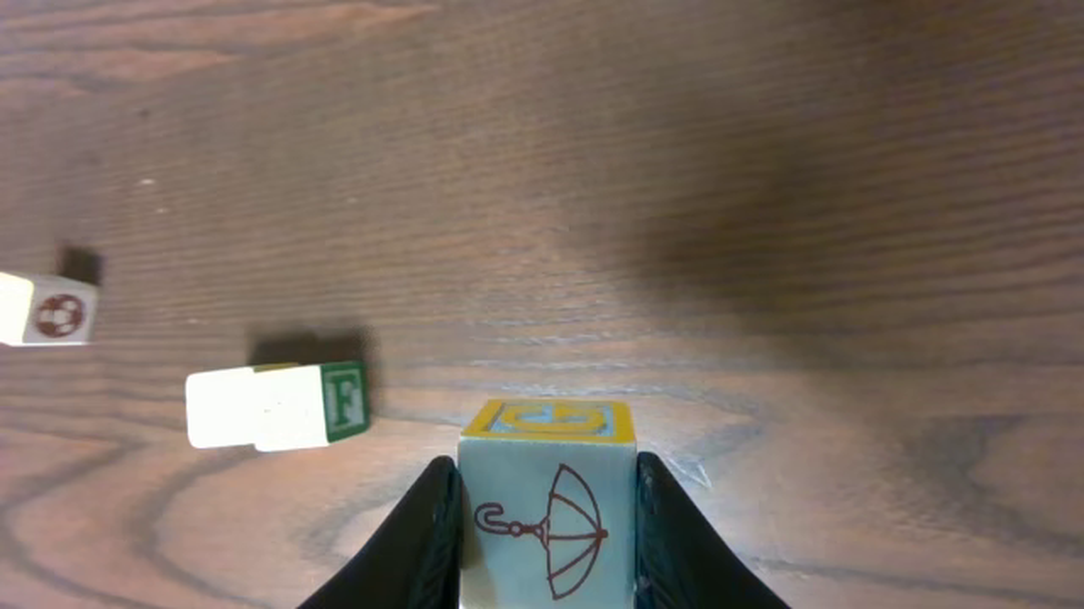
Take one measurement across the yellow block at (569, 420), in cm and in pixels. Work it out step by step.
Real size ≈ 2.8 cm
Edge pixels: (475, 417), (631, 423)
Apparent size = √((631 - 475)² + (423 - 417)²) = 156 px
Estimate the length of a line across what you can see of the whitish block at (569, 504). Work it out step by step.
Real size ≈ 2.6 cm
Edge pixels: (466, 504), (634, 504)
Apparent size = 634 - 466 = 168 px
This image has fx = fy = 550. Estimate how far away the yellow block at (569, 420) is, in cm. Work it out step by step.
Distance = focal length × real size / apparent size = 550 × 2.8 / 156 = 9.9 cm
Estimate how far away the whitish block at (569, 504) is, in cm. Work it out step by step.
Distance = focal length × real size / apparent size = 550 × 2.6 / 168 = 8.5 cm
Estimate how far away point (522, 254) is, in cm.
21.8
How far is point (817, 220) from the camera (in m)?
0.191
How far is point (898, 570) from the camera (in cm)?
17.9
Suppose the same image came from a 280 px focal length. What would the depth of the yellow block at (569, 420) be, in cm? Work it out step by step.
Distance = focal length × real size / apparent size = 280 × 2.8 / 156 = 5.0 cm
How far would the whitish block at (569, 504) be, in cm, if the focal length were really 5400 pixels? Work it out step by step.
Distance = focal length × real size / apparent size = 5400 × 2.6 / 168 = 83.6 cm
